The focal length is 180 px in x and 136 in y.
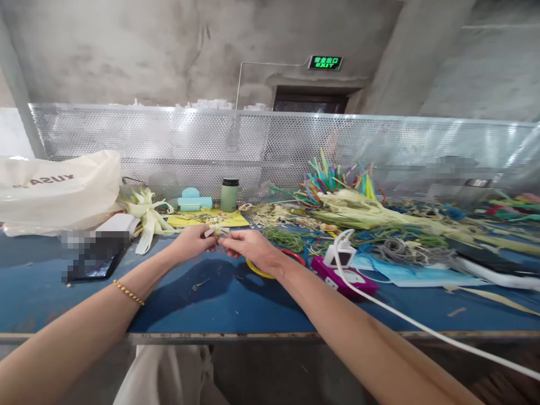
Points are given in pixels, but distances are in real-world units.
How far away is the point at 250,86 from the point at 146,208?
2363 mm

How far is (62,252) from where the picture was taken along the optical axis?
0.25 metres

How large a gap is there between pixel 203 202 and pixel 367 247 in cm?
52.6

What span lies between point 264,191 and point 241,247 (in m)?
0.77

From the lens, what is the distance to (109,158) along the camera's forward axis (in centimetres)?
34.7

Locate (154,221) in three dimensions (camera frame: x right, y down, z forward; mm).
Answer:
(-312, 71, 414)

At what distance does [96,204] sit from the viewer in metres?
0.35

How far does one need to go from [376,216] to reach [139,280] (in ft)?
2.29

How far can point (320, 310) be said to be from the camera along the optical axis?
0.889 ft

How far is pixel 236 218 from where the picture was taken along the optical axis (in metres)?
0.67

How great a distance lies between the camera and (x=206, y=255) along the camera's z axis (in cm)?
39.4

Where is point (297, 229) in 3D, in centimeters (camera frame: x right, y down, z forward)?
(8.1, 11.9, 64.6)

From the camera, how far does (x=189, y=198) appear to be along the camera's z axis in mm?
675

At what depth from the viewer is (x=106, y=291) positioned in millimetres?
167

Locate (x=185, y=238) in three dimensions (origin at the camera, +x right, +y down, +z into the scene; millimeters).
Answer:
(-142, 84, 277)

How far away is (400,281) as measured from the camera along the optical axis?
17.48 inches

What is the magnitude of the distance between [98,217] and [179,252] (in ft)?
1.20
